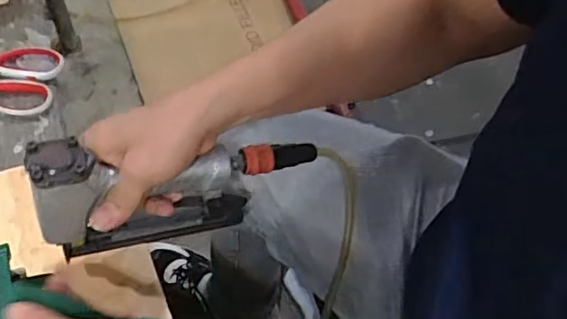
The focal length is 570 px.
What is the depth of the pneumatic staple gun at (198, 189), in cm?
51.3
